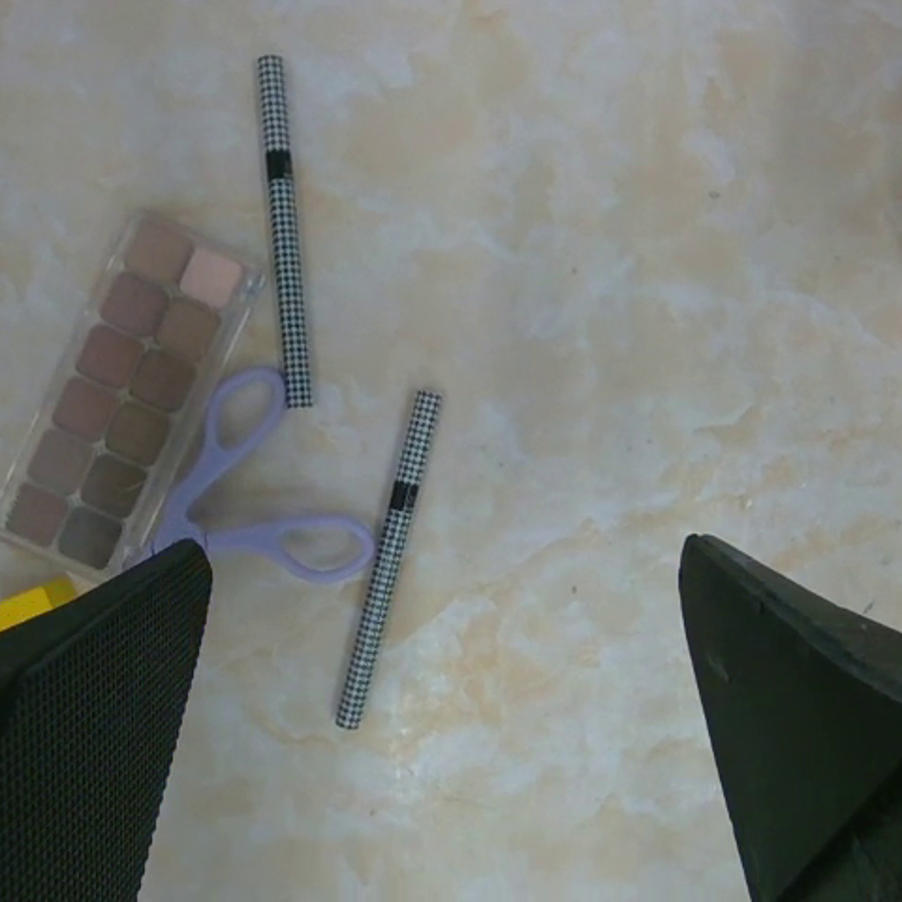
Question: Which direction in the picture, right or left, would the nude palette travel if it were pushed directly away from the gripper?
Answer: left

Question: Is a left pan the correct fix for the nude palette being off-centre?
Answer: yes

